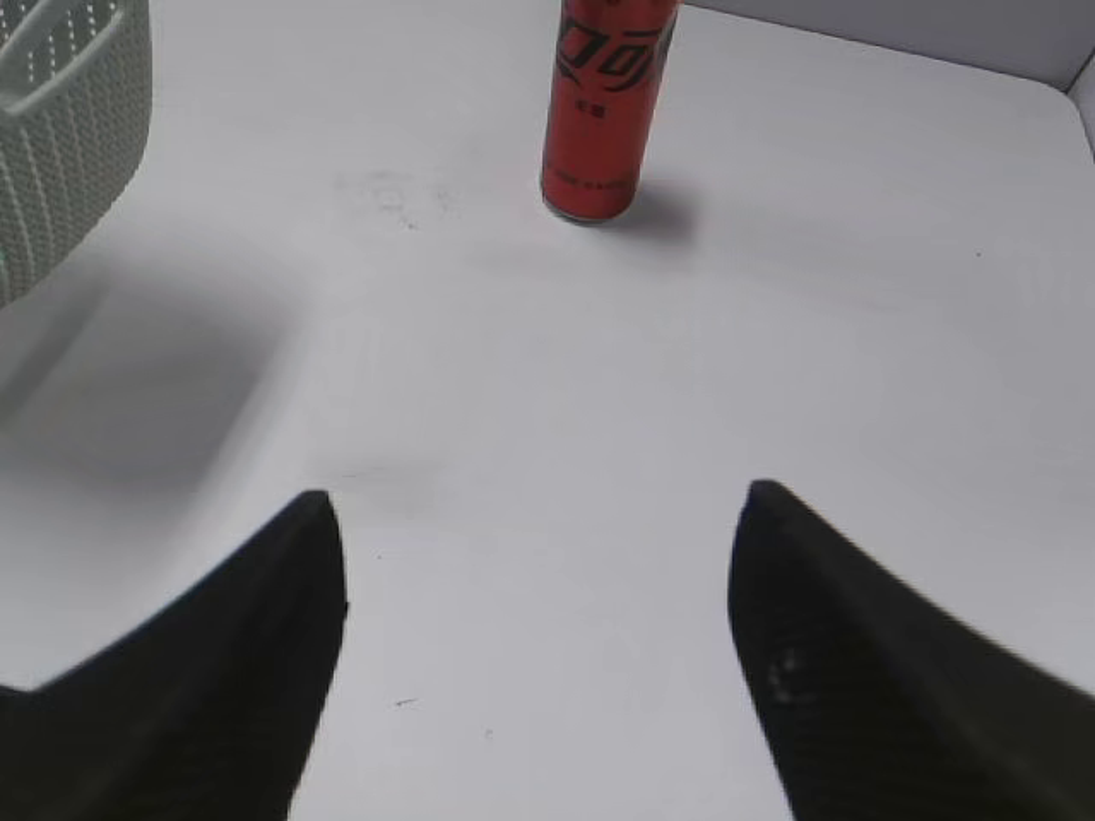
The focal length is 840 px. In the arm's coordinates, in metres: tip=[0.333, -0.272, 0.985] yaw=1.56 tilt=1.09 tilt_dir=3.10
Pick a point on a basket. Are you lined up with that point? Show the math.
Basket: at (74, 59)
Where the gripper would land if lowered vertically: below the image
Gap right in the image ≈ -0.146 m
Gap up in the image ≈ 0.199 m
Image right, in the arm's axes = (cos(yaw), sin(yaw)) = (cos(1.56), sin(1.56)) = (0.011, 1.000)
Image up, in the arm's axes = (-sin(yaw), cos(yaw)) = (-1.000, 0.011)
Move = gap right · image right + gap up · image up = -0.146 · (0.011, 1.000) + 0.199 · (-1.000, 0.011) = (-0.201, -0.144) m
Target = tip + move = (0.333, -0.272) + (-0.201, -0.144) = (0.132, -0.416) m
Distance to move = √((-0.201)² + (-0.144)²) = 0.247 m
Lined up (within 0.02 m)? 0.247 ≥ 0.02, so no
